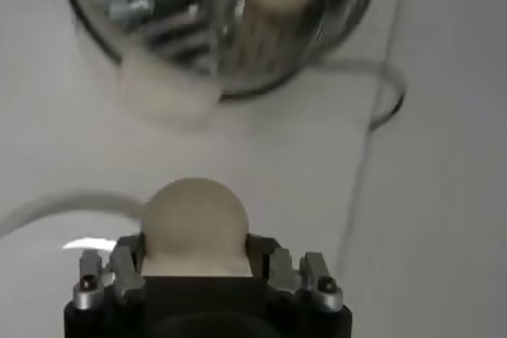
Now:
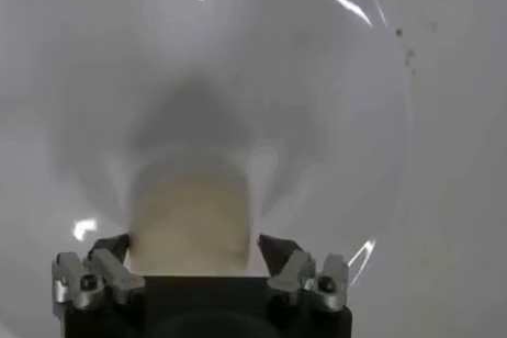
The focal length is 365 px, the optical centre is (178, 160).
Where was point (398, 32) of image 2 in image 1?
hidden
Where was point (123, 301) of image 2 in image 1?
on the gripper
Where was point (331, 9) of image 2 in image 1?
hidden
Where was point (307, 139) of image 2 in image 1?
out of view
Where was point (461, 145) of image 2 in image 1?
out of view
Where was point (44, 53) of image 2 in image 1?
[28, 283]
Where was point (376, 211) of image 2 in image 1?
out of view
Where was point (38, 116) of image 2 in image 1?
[11, 316]
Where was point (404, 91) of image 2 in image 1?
out of view
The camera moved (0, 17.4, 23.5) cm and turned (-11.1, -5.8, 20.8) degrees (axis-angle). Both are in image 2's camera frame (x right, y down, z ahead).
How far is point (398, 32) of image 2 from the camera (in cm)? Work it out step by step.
Match in image 1: hidden, so can't triangulate
Estimated depth ~ 25.8 cm
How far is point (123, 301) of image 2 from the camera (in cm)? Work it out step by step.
Match in image 1: it moves with the camera, so can't triangulate
Estimated depth ~ 14.2 cm
